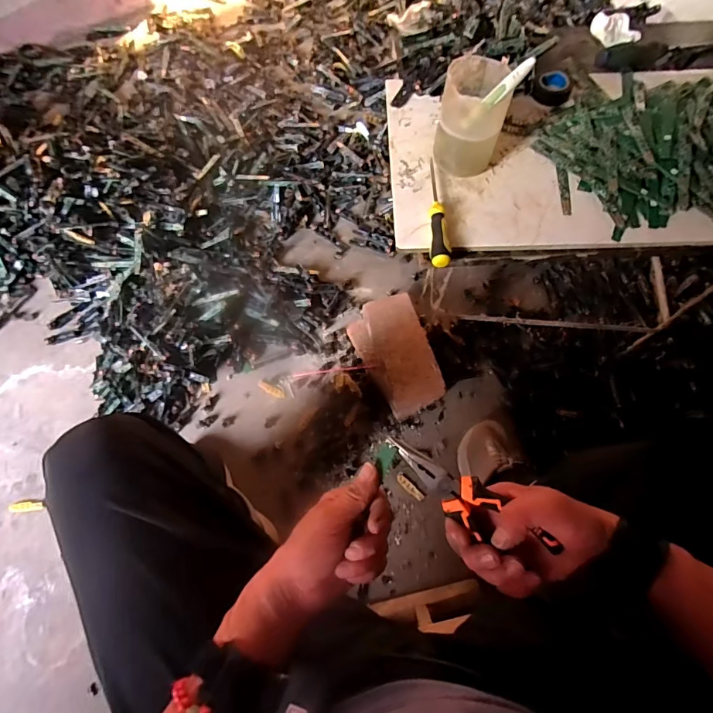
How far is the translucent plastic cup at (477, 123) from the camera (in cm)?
53.4
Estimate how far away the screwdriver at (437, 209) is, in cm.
53.4
